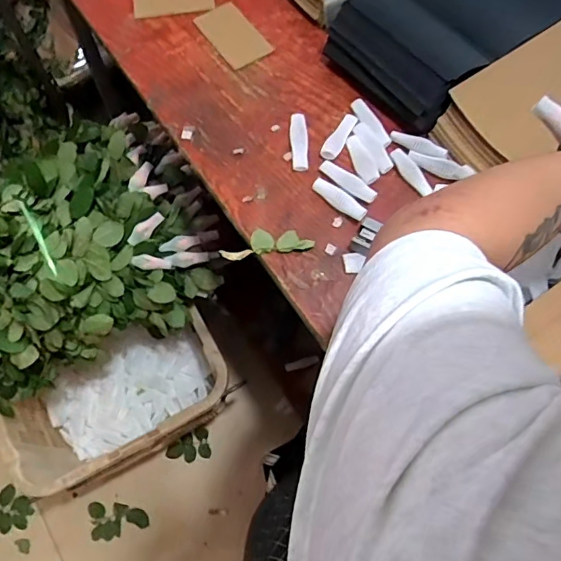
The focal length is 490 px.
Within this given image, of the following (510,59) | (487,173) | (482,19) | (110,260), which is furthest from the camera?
(110,260)

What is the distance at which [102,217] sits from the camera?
98.3cm

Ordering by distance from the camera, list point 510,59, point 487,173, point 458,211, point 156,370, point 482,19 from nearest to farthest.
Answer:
point 458,211, point 487,173, point 510,59, point 482,19, point 156,370

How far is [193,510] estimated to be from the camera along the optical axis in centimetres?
132.6

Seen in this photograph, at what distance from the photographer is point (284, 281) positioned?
26.42 inches

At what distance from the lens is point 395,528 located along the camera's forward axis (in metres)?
0.11

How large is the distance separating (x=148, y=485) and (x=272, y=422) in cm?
37.8

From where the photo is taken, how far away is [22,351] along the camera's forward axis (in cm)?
93.6

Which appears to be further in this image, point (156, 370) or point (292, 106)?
point (156, 370)

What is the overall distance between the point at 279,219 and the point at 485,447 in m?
0.60

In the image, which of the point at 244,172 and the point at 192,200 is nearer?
the point at 244,172

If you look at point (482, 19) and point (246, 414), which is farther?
point (246, 414)

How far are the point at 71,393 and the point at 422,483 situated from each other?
1.36 metres

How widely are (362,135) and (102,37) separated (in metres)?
0.48

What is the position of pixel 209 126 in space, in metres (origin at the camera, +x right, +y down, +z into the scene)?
(-0.113, -0.243, 0.777)

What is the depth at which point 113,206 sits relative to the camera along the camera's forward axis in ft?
3.31

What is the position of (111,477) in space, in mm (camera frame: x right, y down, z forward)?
(-462, 539, 1343)

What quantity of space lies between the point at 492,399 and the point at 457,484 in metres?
0.04

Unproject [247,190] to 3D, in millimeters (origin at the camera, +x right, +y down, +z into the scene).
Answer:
(-49, -132, 722)

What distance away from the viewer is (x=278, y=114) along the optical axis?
788 mm

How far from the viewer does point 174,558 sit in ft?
4.18

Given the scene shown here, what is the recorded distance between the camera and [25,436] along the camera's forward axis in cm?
111.8

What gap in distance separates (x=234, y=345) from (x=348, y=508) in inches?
54.15
